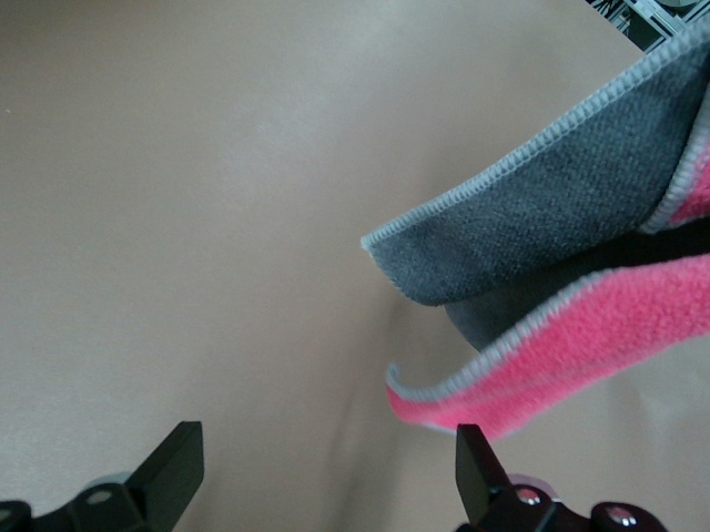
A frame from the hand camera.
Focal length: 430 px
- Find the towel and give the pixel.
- (577, 355)
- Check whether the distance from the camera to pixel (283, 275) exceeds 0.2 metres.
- yes
